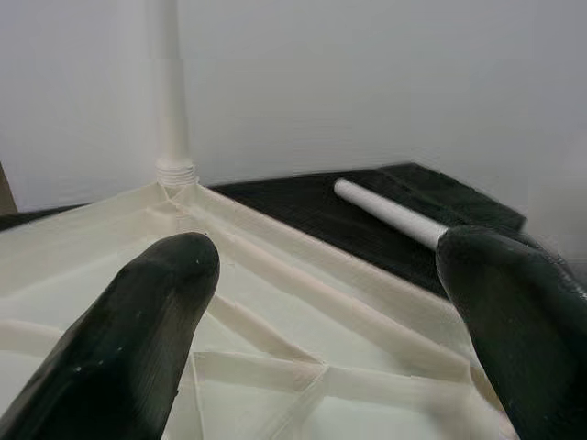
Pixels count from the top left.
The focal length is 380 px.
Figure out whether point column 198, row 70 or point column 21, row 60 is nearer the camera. point column 21, row 60
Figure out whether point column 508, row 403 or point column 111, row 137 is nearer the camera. point column 508, row 403
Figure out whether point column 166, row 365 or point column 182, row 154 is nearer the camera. point column 166, row 365
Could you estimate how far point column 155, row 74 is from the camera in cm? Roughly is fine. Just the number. 38
